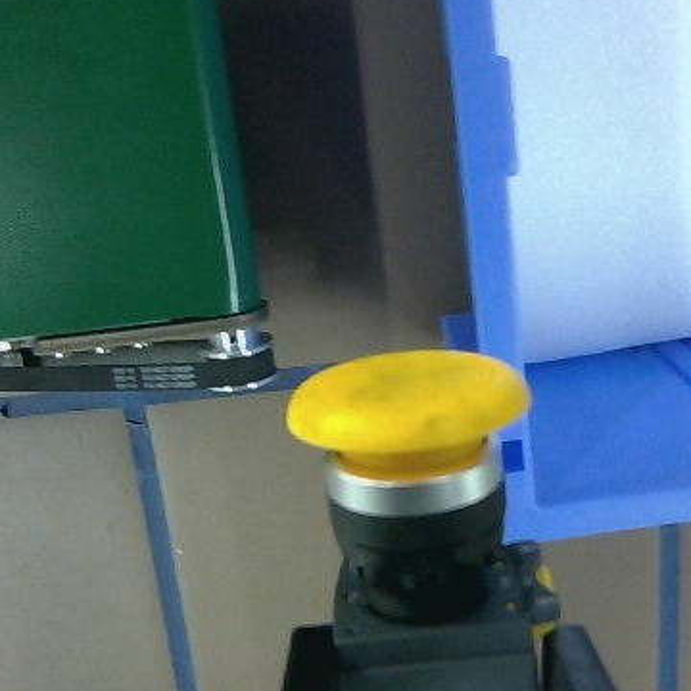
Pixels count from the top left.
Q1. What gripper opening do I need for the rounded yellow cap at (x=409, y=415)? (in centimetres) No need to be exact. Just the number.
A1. 4

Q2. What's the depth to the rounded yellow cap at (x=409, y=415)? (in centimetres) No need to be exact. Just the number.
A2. 14

